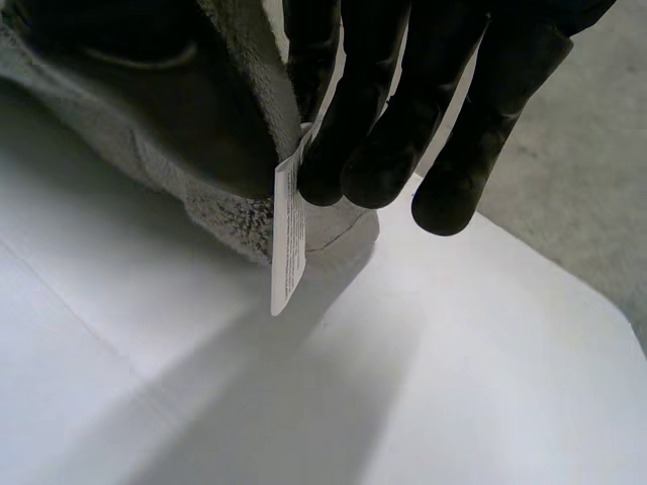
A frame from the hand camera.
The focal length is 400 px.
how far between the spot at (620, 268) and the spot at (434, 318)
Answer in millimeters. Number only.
405
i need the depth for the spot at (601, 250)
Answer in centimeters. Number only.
54.5
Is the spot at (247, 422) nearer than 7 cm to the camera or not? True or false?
False
